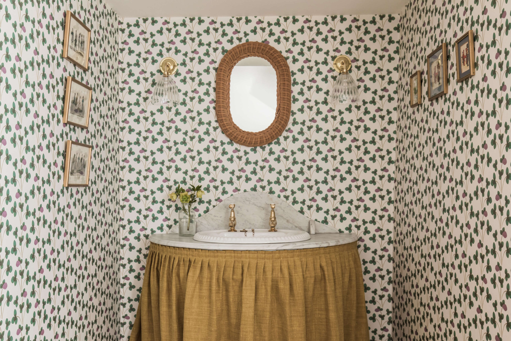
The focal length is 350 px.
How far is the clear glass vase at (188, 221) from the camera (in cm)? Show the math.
Edge pixels: (187, 203), (187, 236)
Actual size ≈ 24.8 cm
Size in pixels = 236 - 203 = 33 px
Depth = focal length · actual size / size in pixels = 350 · 24.8 / 33 = 263.0 cm
